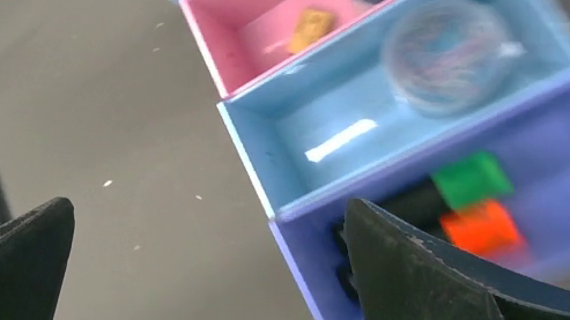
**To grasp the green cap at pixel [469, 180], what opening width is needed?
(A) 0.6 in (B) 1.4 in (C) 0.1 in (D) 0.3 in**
B

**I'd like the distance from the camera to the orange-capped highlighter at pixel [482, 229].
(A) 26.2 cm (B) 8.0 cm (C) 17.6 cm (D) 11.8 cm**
A

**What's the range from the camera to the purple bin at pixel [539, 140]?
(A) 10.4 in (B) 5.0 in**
A

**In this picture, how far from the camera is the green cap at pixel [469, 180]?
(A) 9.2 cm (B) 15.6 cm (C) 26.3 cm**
C

